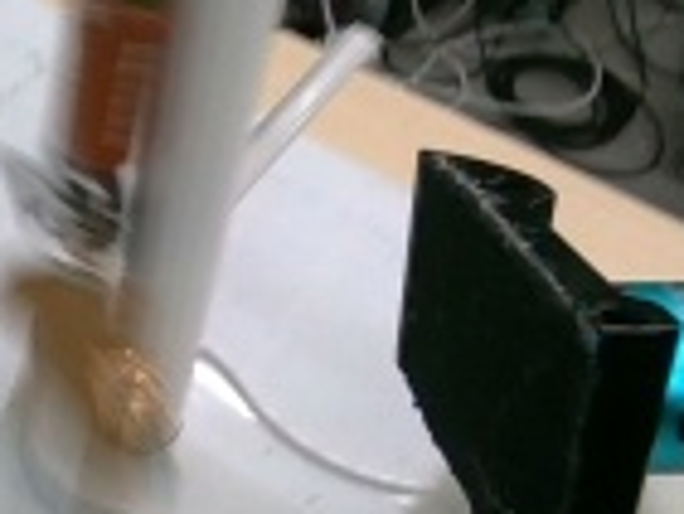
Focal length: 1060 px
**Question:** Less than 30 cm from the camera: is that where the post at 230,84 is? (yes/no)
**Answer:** yes

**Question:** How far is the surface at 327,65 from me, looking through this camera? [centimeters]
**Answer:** 22.2

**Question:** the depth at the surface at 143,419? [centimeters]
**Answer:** 24.1

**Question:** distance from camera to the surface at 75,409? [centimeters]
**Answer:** 25.1

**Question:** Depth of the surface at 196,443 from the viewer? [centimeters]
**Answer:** 25.8

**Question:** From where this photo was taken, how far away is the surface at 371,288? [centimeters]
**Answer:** 32.8

